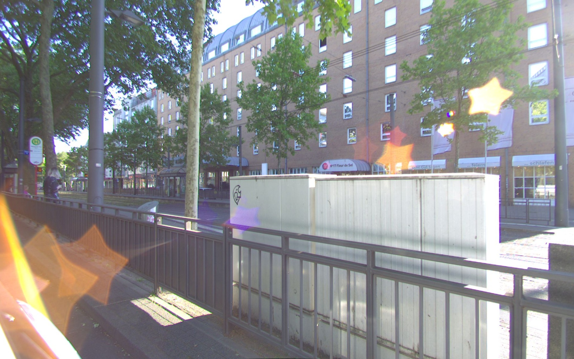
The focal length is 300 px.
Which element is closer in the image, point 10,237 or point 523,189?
point 10,237

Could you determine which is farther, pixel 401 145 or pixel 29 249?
pixel 401 145

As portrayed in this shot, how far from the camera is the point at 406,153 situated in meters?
28.2

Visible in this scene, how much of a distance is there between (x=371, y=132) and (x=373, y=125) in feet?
2.28

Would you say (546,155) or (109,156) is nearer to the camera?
(546,155)

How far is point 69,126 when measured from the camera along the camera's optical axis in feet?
123

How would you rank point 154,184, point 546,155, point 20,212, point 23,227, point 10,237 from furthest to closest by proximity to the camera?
point 154,184, point 546,155, point 20,212, point 23,227, point 10,237

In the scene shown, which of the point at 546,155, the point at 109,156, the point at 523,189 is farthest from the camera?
the point at 109,156

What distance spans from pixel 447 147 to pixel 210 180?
3862 cm

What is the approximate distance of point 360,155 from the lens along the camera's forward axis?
3150 cm

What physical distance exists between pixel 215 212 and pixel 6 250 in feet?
39.4

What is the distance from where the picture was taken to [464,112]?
13113mm

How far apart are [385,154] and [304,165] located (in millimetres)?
10288

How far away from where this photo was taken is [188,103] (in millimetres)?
4196

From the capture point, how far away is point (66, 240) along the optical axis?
7.36 m

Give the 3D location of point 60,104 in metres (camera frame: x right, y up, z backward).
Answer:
(-15.78, 5.13, -21.20)

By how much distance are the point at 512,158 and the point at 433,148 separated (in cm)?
630

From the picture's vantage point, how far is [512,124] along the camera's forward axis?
62.3 ft

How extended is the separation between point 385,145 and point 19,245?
2838cm

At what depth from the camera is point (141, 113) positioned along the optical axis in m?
38.5

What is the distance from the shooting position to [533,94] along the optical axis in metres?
11.4

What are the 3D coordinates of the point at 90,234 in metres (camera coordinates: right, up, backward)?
(-3.66, -1.04, -5.68)

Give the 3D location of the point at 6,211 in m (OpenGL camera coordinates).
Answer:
(-15.56, -1.78, -16.79)
